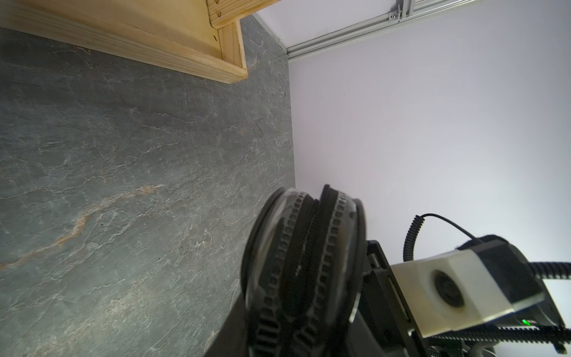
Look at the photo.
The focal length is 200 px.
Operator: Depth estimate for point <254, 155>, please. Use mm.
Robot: 521
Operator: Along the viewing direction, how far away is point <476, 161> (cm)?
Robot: 58.9
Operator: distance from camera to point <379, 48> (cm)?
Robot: 65.9
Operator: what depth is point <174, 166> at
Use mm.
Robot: 318
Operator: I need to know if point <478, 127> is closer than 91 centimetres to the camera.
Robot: Yes
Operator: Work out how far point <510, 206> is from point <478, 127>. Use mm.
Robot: 226
